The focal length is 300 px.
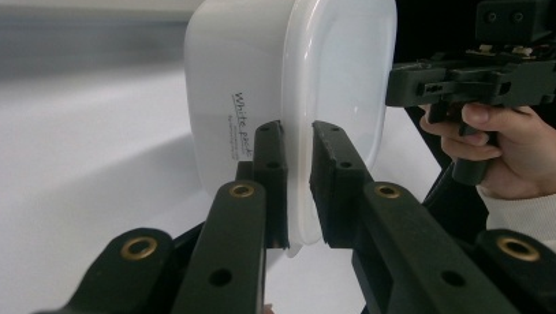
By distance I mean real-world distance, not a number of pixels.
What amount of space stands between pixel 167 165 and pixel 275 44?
0.416 ft

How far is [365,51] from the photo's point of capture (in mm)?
175

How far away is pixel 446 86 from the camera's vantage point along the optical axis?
196 mm

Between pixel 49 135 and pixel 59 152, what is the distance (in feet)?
0.036

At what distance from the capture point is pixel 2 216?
5.65 inches

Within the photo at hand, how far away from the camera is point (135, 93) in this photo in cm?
21.4

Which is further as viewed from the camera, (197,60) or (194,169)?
(194,169)

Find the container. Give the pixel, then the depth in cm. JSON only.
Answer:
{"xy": [241, 73], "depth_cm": 13.9}

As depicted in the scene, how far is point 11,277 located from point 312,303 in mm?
196

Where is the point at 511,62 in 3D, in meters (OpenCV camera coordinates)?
(0.161, -0.065, 0.202)

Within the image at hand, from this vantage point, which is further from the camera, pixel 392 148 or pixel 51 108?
pixel 392 148

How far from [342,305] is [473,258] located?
232mm

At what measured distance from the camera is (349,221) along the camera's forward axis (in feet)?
0.284

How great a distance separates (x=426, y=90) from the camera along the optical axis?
0.635 ft

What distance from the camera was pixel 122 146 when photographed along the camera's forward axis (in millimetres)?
193

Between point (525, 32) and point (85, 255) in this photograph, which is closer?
point (85, 255)

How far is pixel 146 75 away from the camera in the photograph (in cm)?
22.4

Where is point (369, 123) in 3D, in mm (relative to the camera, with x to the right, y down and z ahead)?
(62, -23, 200)
